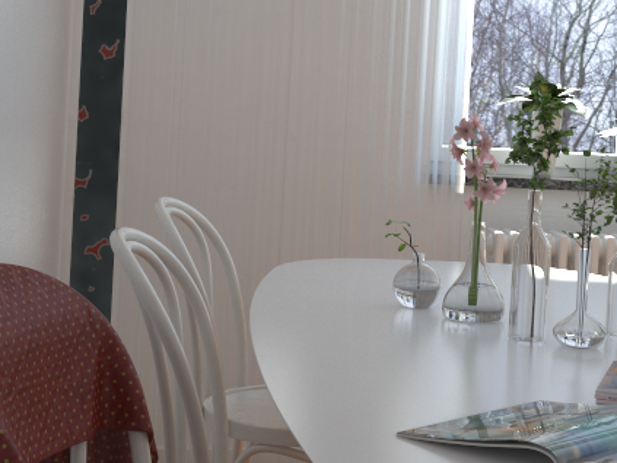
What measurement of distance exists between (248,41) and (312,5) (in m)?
0.22

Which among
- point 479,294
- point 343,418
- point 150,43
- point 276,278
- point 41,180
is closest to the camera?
point 343,418

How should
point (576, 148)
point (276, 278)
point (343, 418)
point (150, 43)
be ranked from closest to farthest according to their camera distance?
1. point (343, 418)
2. point (276, 278)
3. point (150, 43)
4. point (576, 148)

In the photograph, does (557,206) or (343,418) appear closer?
(343,418)

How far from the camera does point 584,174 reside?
4.30 metres

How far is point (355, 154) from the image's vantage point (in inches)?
154

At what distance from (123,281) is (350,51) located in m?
0.96

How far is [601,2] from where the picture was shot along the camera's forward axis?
4.28 m

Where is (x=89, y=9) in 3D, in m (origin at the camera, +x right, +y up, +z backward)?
(-0.65, 0.67, -3.89)

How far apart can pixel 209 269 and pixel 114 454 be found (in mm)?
1128

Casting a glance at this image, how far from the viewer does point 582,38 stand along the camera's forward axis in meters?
4.28

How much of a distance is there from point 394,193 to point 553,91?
602 millimetres

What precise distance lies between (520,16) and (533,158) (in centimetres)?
241

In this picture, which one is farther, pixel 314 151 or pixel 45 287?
pixel 314 151

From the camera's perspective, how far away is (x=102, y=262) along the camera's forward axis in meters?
3.97

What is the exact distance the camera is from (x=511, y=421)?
4.68 ft

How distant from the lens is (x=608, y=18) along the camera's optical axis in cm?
428

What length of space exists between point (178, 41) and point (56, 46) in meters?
0.46

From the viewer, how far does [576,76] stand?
4293 mm

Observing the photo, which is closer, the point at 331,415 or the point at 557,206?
the point at 331,415

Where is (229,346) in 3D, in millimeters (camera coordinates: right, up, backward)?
(-233, -343, -3945)

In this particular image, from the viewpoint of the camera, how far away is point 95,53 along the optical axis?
3908 millimetres

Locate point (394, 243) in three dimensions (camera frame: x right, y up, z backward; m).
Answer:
(0.27, -0.03, -3.98)
